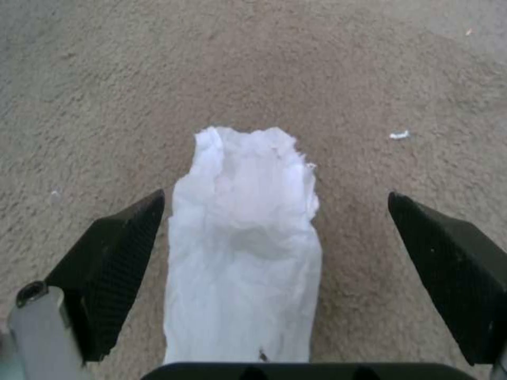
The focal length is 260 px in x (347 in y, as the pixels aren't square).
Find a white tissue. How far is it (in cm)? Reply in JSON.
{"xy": [245, 252], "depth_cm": 12.7}
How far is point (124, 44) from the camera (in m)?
0.21
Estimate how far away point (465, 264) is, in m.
0.08
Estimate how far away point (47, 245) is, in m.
0.16
